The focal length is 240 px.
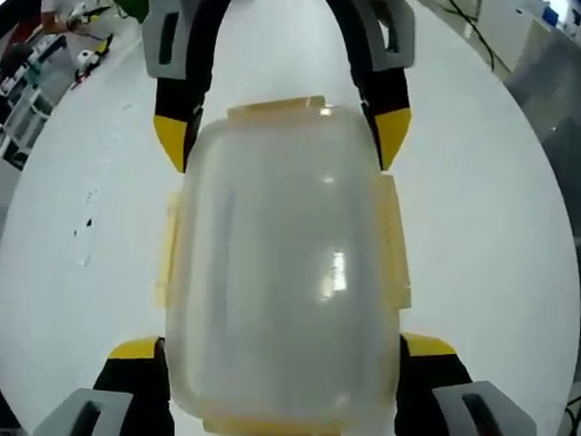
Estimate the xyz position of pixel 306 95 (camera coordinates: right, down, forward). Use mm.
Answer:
(18, -132, 236)

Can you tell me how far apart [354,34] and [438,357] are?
0.144 meters

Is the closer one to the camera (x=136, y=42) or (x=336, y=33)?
(x=336, y=33)

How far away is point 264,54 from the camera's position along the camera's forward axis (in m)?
0.286

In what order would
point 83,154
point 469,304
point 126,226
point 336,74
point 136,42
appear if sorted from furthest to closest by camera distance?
point 136,42 → point 83,154 → point 336,74 → point 126,226 → point 469,304

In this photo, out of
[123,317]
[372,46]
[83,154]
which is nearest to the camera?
[372,46]

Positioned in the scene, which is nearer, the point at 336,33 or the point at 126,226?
the point at 126,226

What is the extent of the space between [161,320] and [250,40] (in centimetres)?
40.5

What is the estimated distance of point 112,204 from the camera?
22.4 cm

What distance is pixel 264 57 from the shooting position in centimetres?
28.2

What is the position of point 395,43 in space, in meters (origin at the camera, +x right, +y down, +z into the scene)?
(0.050, -0.081, 0.083)

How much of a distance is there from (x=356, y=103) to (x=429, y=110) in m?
0.082

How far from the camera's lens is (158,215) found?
20.6cm

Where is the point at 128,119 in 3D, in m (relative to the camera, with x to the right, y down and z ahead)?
(-0.244, -0.153, 0.286)

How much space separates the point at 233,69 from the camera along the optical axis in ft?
0.923

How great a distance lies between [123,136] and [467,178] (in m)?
0.415

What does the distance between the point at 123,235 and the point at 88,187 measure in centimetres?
13.2

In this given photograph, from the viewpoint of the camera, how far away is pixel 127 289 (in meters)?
0.182

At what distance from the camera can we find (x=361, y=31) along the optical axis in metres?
0.081

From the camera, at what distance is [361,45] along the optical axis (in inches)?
3.47

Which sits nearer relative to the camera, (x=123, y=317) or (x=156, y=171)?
(x=123, y=317)

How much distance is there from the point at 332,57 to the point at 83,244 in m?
0.390

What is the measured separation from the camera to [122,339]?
0.536ft
